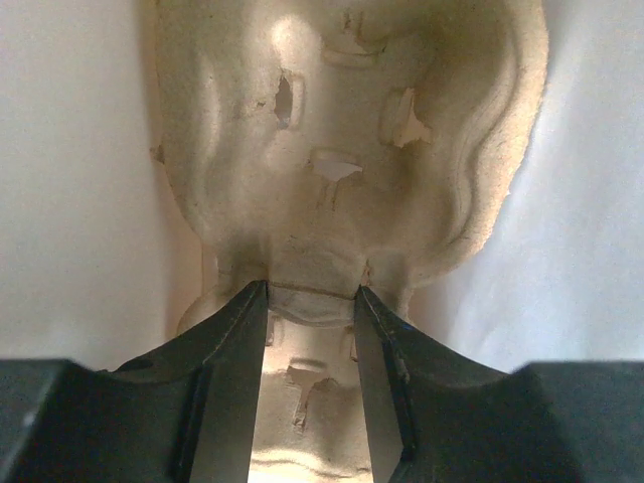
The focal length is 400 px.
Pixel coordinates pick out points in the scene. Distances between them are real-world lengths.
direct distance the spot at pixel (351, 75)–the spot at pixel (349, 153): 3 cm
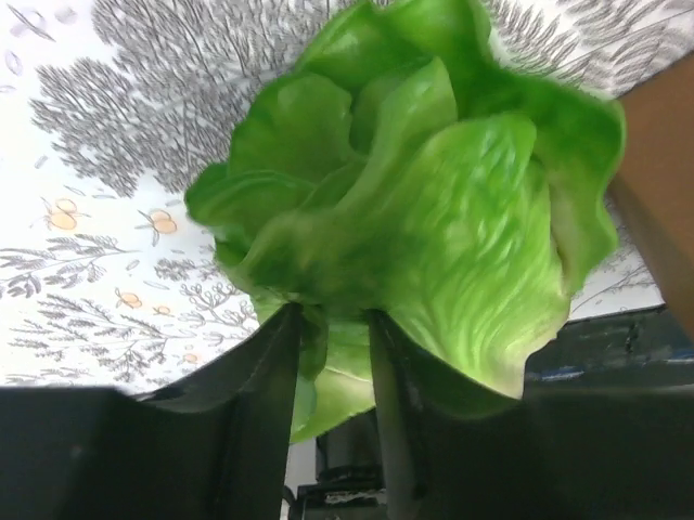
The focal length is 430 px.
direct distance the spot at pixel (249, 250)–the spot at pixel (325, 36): 7 cm
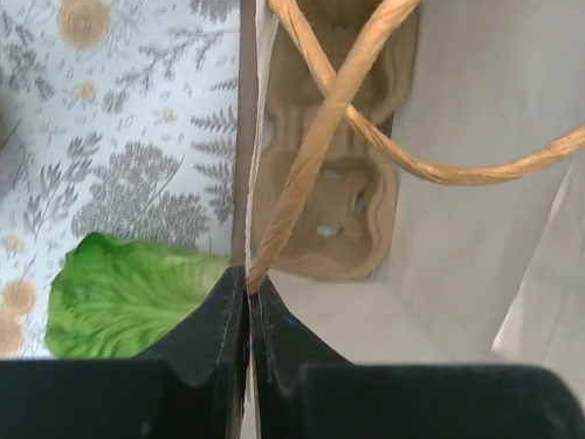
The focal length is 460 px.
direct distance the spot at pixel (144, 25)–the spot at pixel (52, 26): 7 cm
